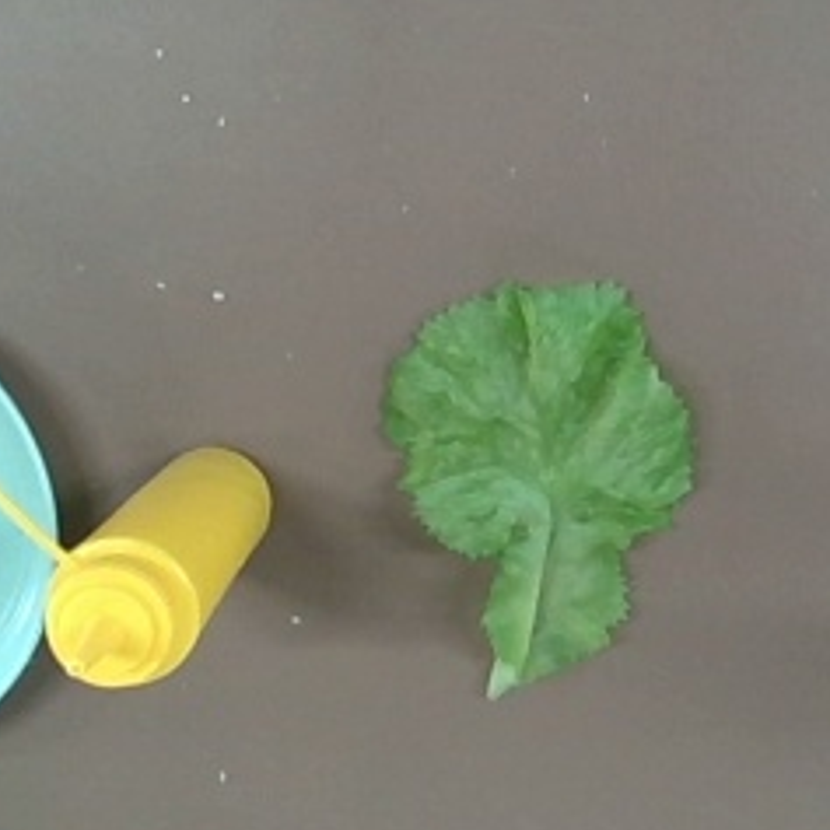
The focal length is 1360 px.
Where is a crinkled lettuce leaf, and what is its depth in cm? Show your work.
Position in the image: (537, 450)
Opposite edges: (481, 297), (620, 626)
Span in pixels = √((620 − 481)² + (626 − 297)²) = 357 px
Real span ≈ 14.5 cm
Distance from the camera = focal length × real span / span in pixels = 1360 × 14.5 / 357 = 55.2 cm
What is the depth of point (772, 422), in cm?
54.6
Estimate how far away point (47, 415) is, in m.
0.545
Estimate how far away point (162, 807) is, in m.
0.572
